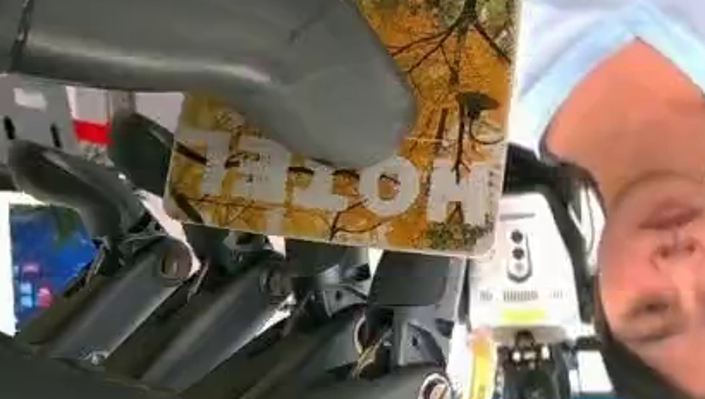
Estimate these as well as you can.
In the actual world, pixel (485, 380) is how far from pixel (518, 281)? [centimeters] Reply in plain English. The distance from pixel (485, 380) to pixel (518, 281) is 28.2 cm.
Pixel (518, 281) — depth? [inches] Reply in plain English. The distance from the camera to pixel (518, 281) is 73.4 in.
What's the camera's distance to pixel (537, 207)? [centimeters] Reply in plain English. In this image, the depth of pixel (537, 207) is roughly 187.1 cm.
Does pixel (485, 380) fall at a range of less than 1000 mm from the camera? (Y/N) N
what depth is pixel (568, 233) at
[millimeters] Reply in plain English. The z-distance from the camera to pixel (568, 233) is 1872 mm.
